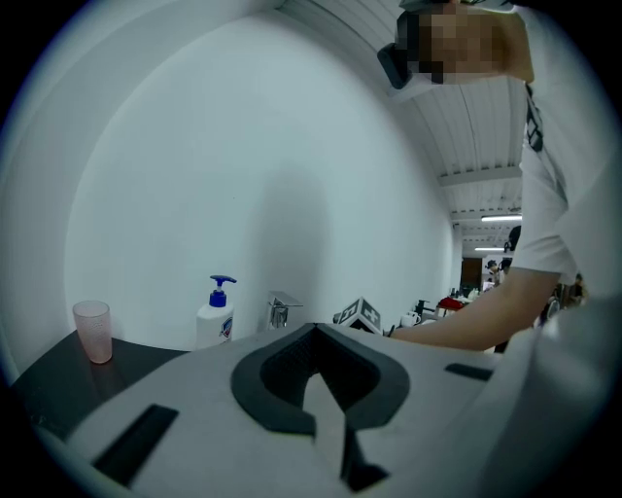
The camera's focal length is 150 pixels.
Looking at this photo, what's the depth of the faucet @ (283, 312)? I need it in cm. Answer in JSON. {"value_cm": 30.5}
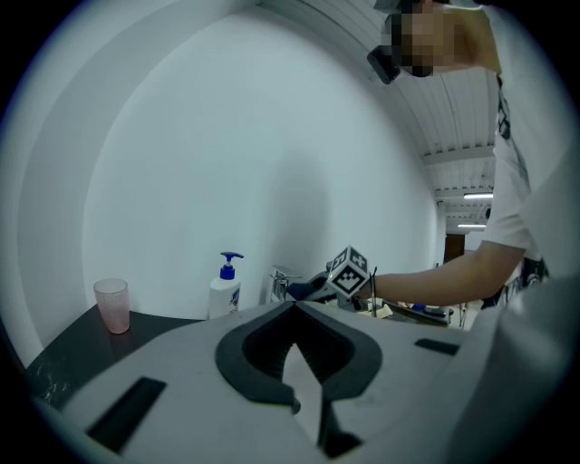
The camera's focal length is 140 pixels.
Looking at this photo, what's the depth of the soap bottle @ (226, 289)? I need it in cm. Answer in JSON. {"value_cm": 23.7}
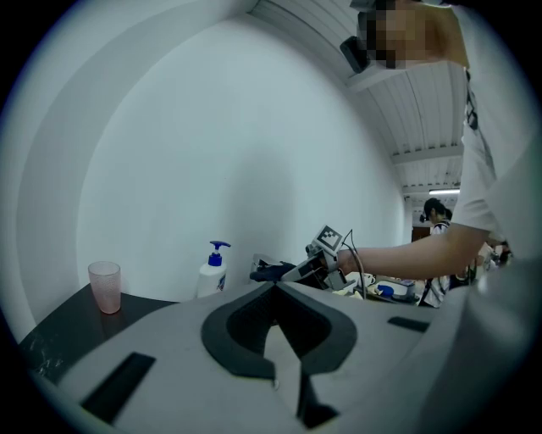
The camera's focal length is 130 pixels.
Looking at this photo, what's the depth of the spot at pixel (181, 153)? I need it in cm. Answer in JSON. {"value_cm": 29.7}
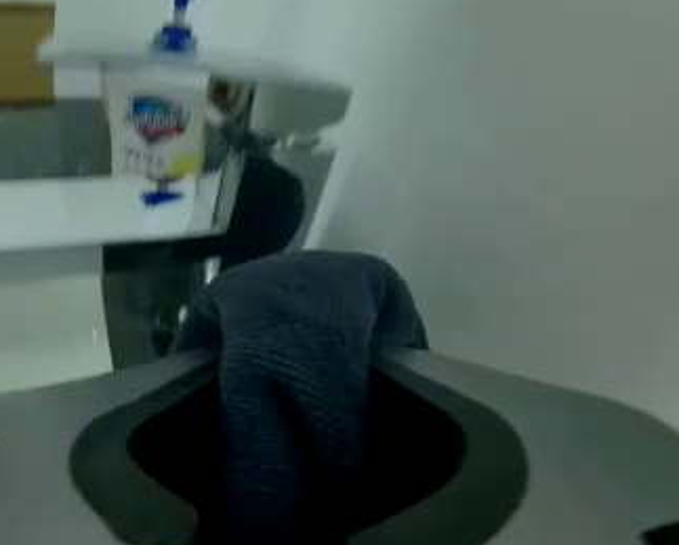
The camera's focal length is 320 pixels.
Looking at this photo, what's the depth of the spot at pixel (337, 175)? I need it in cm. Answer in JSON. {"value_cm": 18.7}
